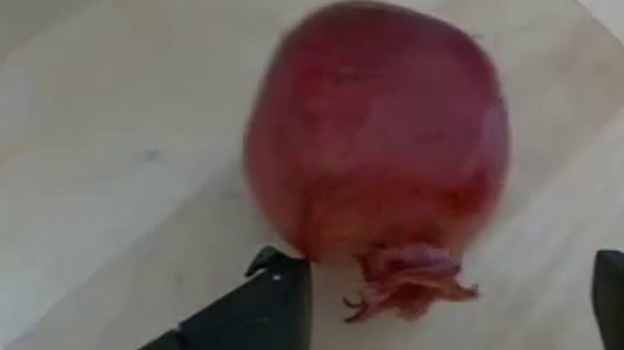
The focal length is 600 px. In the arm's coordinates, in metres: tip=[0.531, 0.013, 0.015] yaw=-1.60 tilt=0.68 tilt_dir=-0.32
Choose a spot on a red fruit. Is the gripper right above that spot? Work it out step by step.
Red fruit: pixel (376, 129)
Where the gripper would land: (450, 271)
Offset right in the picture: about -0.018 m
Offset up in the picture: about 0.019 m
Picture right, in the arm's axes = (cos(yaw), sin(yaw)) = (cos(-1.60), sin(-1.60)) = (-0.029, -1.000)
Picture up, in the arm's axes = (-sin(yaw), cos(yaw)) = (1.000, -0.029)
Move = offset right * picture right + offset up * picture up = -0.018 * (-0.029, -1.000) + 0.019 * (1.000, -0.029) = (0.020, 0.017) m
Goal = tip + move = (0.531, 0.013) + (0.020, 0.017) = (0.551, 0.030) m
Length of the move = sqrt(0.020^2 + 0.017^2) = 0.026 m
Lined up (within 0.02 m)? 0.026 >= 0.02, so no
